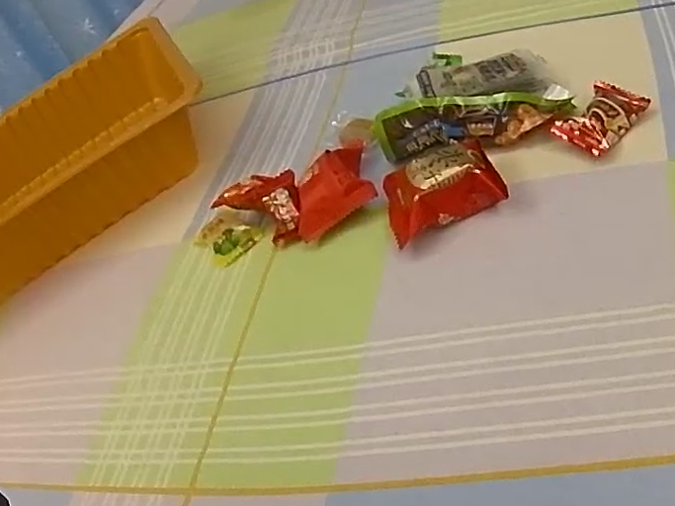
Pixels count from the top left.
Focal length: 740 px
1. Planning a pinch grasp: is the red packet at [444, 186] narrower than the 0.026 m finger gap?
nope
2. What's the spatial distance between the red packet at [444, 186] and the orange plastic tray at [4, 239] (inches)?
approximately 12.0 in
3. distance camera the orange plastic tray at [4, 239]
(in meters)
approximately 0.433 m
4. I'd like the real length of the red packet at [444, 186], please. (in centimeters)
approximately 5.7 cm
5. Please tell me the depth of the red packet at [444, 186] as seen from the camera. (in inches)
approximately 14.3 in
